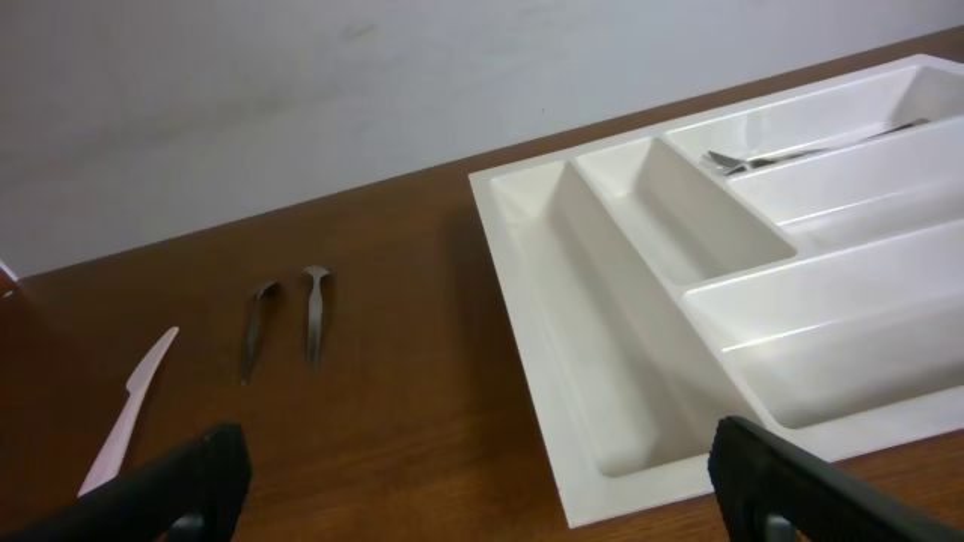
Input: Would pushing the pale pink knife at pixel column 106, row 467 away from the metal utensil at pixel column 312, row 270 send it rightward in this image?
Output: No.
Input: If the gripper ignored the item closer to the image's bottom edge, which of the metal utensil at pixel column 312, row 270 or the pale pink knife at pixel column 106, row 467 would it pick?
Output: The metal utensil.
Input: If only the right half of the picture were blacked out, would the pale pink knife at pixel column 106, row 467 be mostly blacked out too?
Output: No.
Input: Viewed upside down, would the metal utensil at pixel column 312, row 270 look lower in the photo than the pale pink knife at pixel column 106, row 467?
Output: Yes.
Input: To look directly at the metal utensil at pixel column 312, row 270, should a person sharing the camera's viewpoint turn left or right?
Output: Left.
